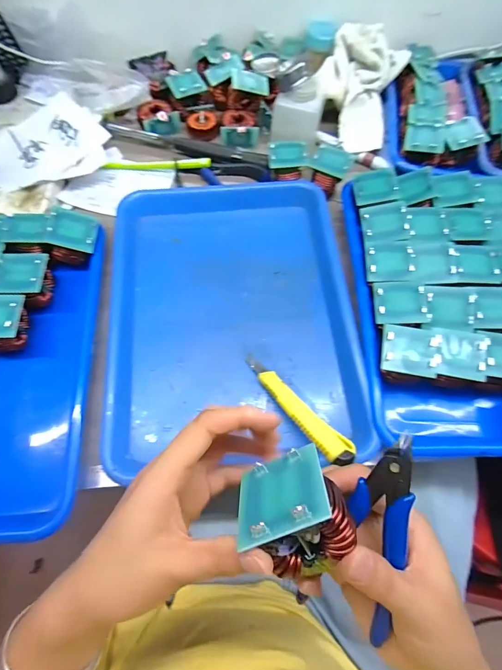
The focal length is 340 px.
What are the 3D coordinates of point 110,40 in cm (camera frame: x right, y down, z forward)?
(-19.9, -41.6, 48.8)

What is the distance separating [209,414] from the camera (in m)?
0.185

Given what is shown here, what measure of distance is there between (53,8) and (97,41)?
0.186 ft

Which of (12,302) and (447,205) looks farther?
(447,205)

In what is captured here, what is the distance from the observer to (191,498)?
0.210 meters

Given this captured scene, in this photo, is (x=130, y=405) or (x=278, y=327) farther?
(x=278, y=327)

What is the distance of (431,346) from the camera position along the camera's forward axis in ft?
1.023

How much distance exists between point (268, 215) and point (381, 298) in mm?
179

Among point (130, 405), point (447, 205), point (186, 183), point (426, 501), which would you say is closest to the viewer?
point (130, 405)

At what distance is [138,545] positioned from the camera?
16.1 cm

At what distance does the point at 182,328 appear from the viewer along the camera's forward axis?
36.4 cm

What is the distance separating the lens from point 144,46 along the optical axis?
1.656 ft

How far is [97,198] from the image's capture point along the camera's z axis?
446mm

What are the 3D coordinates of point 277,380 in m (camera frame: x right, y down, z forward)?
(0.026, 0.045, 0.332)

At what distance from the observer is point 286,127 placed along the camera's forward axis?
433 millimetres

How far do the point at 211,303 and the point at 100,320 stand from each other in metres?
0.116

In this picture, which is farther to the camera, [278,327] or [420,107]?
[420,107]

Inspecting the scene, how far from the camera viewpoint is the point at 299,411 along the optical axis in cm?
31.0

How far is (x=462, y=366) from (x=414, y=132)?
0.322 meters

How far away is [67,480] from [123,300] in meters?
0.174

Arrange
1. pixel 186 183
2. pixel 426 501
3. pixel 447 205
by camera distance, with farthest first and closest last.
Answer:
pixel 186 183
pixel 447 205
pixel 426 501

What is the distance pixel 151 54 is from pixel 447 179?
1.493 ft

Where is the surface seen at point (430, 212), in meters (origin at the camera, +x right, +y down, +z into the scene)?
(0.197, -0.135, 0.384)
